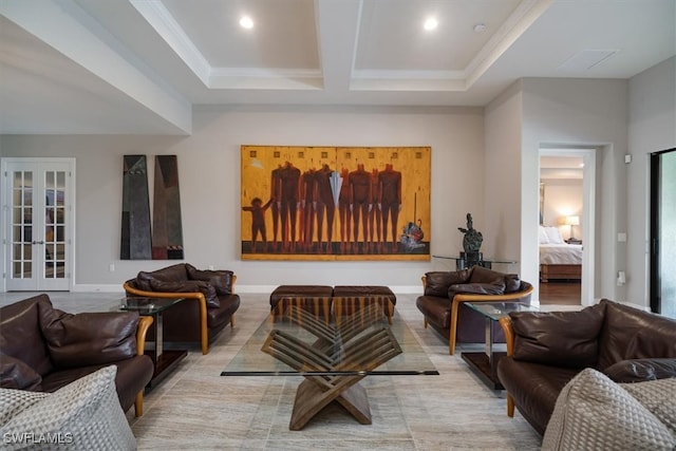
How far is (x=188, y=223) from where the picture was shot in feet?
19.2

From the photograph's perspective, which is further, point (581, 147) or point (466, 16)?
point (581, 147)

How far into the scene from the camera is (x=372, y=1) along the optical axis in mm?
3459

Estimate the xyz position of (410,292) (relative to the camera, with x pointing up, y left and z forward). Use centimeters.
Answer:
(-121, -132, 586)

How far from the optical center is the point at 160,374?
8.53ft

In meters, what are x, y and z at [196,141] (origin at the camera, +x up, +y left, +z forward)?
(1.53, 2.56, 5.86)

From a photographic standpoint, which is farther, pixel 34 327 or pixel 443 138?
pixel 443 138

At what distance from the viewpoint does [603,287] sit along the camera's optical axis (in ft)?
16.1

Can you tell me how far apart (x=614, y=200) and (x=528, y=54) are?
2.57 m

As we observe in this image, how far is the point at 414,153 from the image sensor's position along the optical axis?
5.84 metres

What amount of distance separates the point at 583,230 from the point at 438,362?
3760 mm

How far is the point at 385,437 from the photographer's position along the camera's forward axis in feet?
6.44

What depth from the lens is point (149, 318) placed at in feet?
7.66

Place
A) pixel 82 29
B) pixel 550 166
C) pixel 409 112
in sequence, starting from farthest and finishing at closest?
pixel 550 166
pixel 409 112
pixel 82 29

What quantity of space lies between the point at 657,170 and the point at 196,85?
6.75 meters

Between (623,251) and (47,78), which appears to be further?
(623,251)

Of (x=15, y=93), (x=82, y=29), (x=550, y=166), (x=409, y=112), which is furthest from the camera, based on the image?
(x=550, y=166)

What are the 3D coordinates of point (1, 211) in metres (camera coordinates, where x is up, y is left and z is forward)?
(0.25, 6.16, 5.90)

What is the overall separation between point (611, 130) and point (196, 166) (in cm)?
672

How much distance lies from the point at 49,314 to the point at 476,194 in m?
5.94

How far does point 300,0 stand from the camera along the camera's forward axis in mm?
3430

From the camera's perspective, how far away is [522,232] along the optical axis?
470 centimetres

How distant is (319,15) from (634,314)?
3.58 meters
